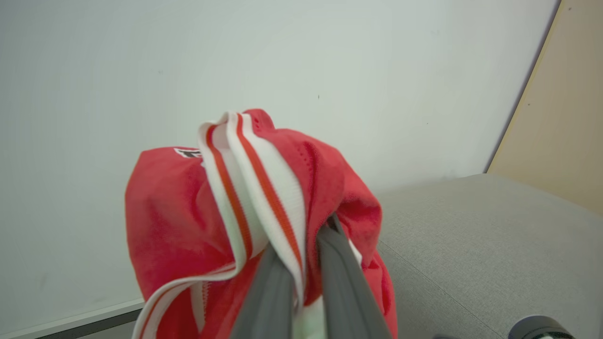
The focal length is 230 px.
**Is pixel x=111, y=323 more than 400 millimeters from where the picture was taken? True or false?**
True

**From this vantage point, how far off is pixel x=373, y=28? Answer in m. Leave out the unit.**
0.604

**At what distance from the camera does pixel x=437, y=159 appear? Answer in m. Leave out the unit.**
1.058

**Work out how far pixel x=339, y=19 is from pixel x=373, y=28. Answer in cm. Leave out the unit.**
11.6

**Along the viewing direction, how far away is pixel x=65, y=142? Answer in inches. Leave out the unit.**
14.6

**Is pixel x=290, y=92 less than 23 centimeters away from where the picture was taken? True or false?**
False

